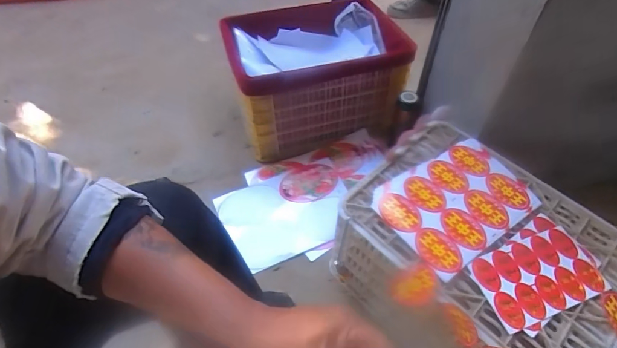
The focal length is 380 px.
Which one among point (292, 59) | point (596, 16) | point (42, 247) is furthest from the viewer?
point (292, 59)

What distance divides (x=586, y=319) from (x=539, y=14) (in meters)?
0.482

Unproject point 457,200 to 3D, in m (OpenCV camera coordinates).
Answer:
(0.274, 0.049, 0.685)

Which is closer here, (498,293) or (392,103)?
(498,293)

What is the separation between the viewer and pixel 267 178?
1064 mm

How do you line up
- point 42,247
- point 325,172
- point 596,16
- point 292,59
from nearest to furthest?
1. point 42,247
2. point 596,16
3. point 325,172
4. point 292,59

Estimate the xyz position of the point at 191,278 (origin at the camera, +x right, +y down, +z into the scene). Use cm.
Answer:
(-10.2, 9.2, 34.1)

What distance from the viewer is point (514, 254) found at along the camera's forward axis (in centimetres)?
62.7

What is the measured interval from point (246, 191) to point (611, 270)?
813 mm

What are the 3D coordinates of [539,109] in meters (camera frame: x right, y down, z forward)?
(0.481, -0.134, 0.761)

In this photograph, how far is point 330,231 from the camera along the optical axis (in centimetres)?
101.0

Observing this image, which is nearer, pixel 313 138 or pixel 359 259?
pixel 359 259

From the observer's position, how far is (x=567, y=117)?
775mm

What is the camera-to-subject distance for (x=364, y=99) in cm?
107.4

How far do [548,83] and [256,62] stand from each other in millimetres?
670

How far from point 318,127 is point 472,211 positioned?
0.547 meters

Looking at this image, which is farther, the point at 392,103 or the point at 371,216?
the point at 392,103

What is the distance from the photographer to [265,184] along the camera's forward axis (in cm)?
104.8

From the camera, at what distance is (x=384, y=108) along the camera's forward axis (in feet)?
3.711

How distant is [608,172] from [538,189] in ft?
1.398

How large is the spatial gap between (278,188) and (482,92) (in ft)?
1.830

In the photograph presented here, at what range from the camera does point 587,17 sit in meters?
0.585

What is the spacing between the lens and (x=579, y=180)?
939 millimetres
